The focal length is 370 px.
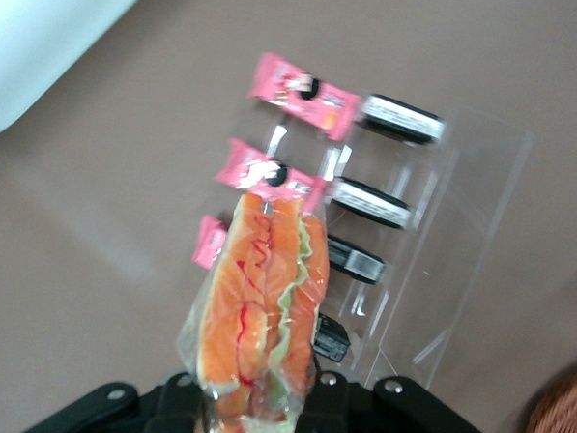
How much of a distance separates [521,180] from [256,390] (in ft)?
1.681

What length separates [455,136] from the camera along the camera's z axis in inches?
19.41

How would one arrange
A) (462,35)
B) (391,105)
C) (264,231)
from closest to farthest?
(264,231)
(391,105)
(462,35)

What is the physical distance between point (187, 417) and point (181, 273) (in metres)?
0.438

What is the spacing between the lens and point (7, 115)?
47.6 cm

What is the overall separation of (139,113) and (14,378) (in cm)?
41.4

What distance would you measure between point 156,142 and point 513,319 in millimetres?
543

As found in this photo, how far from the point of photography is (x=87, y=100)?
495 millimetres

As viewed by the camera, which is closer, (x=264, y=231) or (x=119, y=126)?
(x=264, y=231)

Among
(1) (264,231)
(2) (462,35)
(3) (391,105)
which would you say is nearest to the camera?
(1) (264,231)

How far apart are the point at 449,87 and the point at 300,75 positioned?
209mm

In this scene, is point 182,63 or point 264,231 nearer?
point 264,231

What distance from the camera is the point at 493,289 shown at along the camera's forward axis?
505 millimetres

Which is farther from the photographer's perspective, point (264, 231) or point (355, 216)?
point (355, 216)

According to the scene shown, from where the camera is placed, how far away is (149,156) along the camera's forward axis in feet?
1.637

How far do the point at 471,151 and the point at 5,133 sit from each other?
0.628m

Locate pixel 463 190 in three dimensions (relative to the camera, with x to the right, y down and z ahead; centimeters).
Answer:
(23.4, -3.4, 49.7)

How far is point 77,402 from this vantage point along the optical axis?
0.315 feet

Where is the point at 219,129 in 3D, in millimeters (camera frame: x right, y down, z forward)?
(-91, -115, 496)

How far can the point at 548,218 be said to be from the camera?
498 millimetres

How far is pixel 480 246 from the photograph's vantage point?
1.646ft

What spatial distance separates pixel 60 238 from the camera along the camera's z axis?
507 millimetres

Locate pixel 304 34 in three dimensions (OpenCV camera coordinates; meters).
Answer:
(0.021, -0.239, 0.487)
